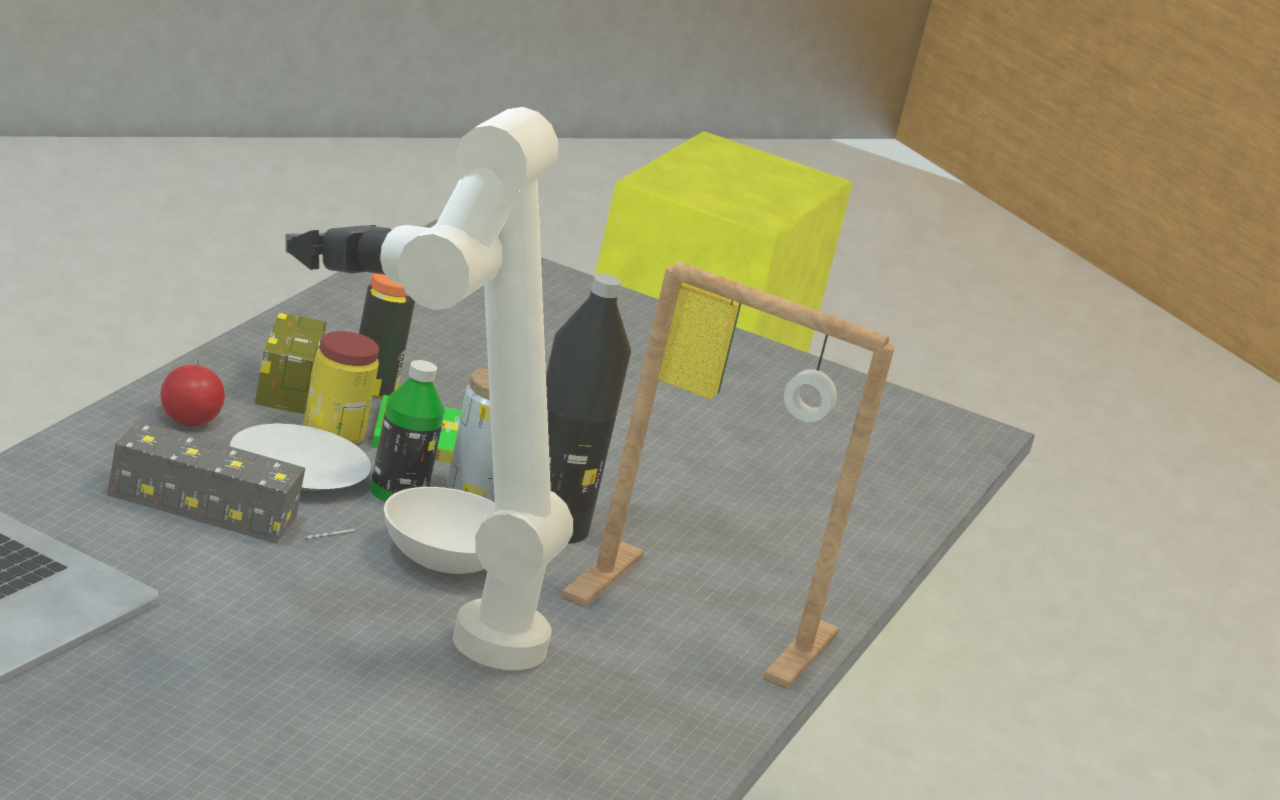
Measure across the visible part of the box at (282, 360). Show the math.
Actual span: about 5.9 cm
Edge pixels: (263, 356), (312, 368)
Span in the image = sqrt((312 - 263)^2 + (368 - 356)^2) = 50 px
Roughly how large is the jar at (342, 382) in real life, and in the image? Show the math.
Actual span: about 12.0 cm
Edge pixels: (333, 432), (352, 332)
Span in the image = sqrt((352 - 333)^2 + (432 - 332)^2) = 102 px
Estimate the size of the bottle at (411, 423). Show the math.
Actual span: about 15.3 cm
Edge pixels: (398, 491), (424, 361)
Span in the image = sqrt((424 - 398)^2 + (491 - 361)^2) = 133 px
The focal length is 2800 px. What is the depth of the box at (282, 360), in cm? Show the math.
Depth = focal length * actual span / span in the image = 2800 * 5.9 / 50 = 330.4 cm
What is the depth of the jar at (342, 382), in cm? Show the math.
Depth = focal length * actual span / span in the image = 2800 * 12.0 / 102 = 329.4 cm
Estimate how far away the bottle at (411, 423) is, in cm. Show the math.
Depth = focal length * actual span / span in the image = 2800 * 15.3 / 133 = 322.1 cm
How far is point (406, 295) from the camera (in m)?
3.40
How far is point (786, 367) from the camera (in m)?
3.83
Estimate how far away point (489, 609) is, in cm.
290.1
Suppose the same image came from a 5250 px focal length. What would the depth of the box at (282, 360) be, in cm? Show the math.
Depth = focal length * actual span / span in the image = 5250 * 5.9 / 50 = 619.5 cm
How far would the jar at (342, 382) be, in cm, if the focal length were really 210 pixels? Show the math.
Depth = focal length * actual span / span in the image = 210 * 12.0 / 102 = 24.7 cm
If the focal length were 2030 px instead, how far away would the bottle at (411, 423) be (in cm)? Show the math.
Depth = focal length * actual span / span in the image = 2030 * 15.3 / 133 = 233.5 cm
